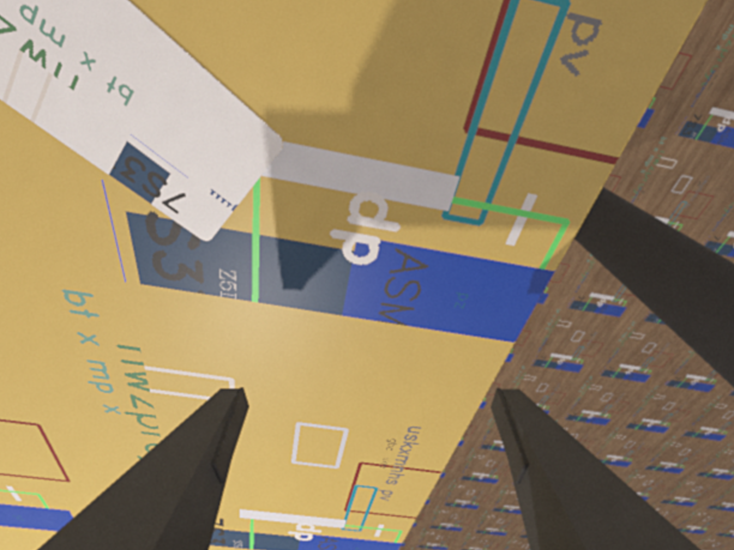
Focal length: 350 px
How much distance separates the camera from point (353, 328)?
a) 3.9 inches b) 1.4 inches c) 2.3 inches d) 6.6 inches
d)
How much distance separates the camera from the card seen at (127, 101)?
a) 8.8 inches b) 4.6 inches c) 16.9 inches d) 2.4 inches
b)
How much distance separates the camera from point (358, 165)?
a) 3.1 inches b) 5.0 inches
b)
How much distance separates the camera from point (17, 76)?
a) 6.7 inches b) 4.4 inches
b)
